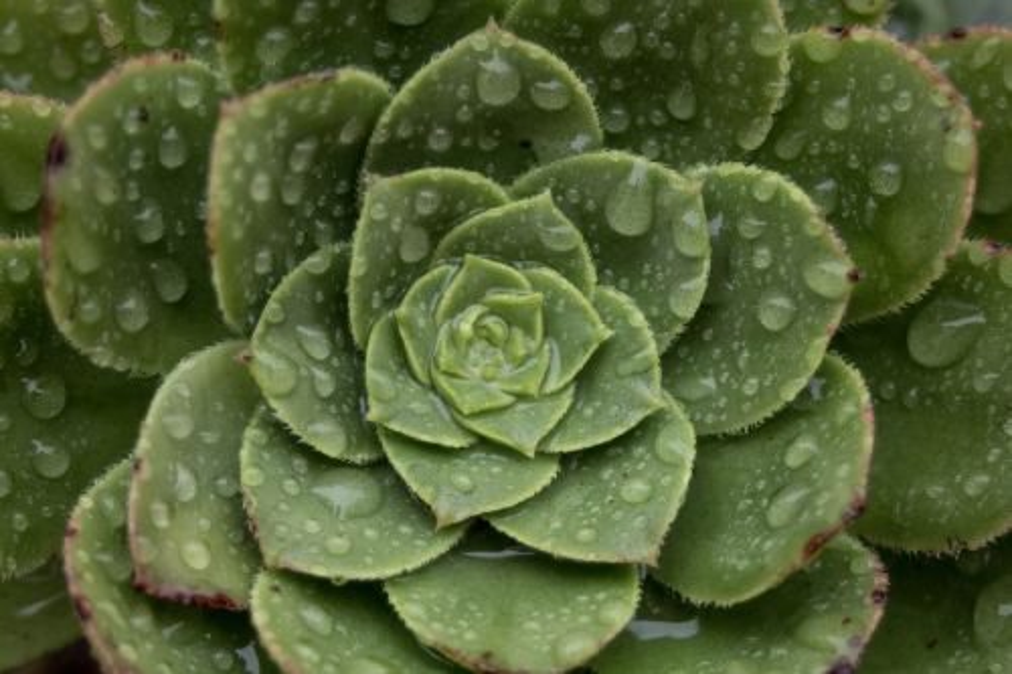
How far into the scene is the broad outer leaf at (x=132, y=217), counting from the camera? About 17 cm.
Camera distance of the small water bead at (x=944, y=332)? About 18 cm.
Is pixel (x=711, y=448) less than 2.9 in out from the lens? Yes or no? No.
